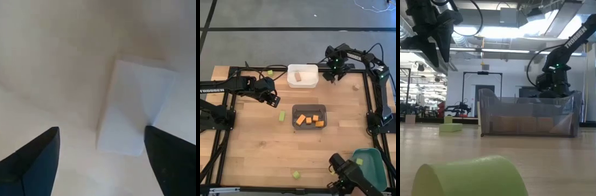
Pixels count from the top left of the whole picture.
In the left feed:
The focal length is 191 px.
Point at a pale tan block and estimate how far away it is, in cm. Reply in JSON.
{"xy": [133, 111], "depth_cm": 12.1}
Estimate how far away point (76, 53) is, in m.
0.11
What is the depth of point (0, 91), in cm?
12.6
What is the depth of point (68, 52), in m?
0.11
